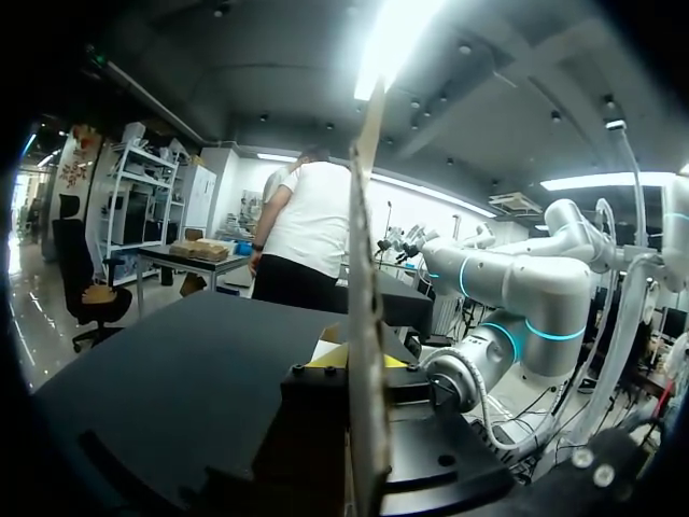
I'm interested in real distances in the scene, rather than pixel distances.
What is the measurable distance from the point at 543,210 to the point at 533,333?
5385mm

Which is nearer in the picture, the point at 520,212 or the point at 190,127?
the point at 190,127

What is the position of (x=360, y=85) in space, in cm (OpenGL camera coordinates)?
(4.9, 167.5, -161.0)

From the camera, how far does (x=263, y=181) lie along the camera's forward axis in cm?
443.4

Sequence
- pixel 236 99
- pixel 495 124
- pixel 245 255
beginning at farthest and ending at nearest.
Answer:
pixel 236 99 > pixel 495 124 > pixel 245 255

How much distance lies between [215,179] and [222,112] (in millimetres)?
1371

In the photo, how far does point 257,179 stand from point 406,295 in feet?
14.595

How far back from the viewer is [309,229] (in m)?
1.067

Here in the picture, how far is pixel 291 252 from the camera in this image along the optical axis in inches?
40.61

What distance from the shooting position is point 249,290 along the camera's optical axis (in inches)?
127.59

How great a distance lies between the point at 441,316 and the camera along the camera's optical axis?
1950 millimetres

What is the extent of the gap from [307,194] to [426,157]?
443.0 cm

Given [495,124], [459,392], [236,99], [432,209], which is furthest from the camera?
[432,209]

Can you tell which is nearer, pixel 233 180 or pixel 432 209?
pixel 233 180

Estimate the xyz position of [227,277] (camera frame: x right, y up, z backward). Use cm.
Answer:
(-211.4, -18.4, -335.4)

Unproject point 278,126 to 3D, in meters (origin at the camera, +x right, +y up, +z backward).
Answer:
(-1.581, 2.892, -3.855)

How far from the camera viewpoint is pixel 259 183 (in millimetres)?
4421

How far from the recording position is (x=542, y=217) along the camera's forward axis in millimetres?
4144

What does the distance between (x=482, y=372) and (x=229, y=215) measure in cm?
500.7

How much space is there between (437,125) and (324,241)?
9.489ft

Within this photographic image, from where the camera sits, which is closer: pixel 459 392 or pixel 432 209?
pixel 459 392

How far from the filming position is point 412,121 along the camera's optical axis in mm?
3277

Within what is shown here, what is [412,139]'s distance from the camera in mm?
3417
